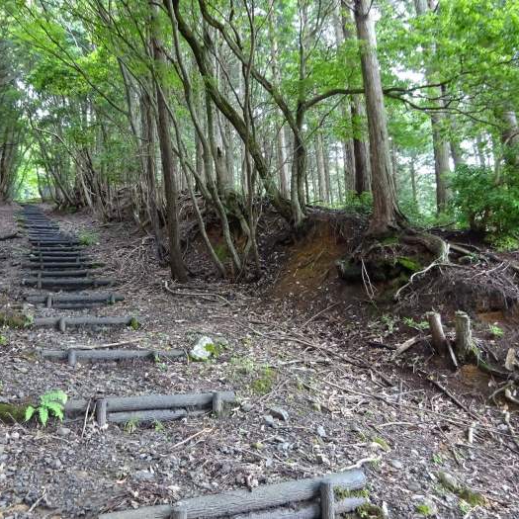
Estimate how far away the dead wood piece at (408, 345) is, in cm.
472.7
